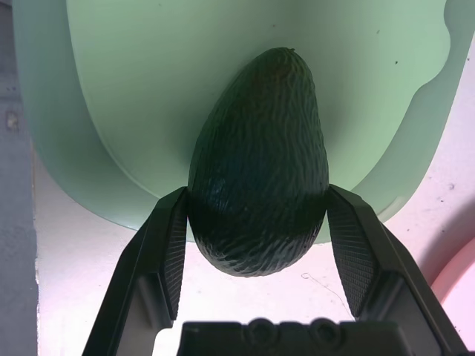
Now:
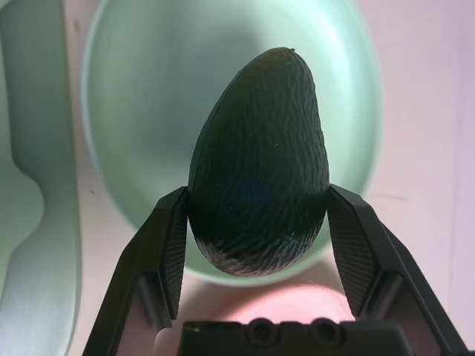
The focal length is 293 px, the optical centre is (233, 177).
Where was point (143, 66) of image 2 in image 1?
out of view
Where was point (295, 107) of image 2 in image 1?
moved
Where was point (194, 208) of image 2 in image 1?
on the gripper
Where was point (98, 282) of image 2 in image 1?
[453, 141]
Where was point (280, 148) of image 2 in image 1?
moved
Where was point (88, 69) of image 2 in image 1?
out of view
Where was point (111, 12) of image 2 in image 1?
out of view
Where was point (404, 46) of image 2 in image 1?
out of view
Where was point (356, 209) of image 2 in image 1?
on the gripper
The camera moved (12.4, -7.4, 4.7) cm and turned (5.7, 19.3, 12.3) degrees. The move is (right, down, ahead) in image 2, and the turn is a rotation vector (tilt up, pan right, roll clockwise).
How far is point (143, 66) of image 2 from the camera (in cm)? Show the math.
Match in image 1: out of view, so can't triangulate
Depth by eye ~ 14.2 cm
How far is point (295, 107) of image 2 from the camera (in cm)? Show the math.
Match in image 1: it moved, so can't triangulate
Depth by eye ~ 10.1 cm
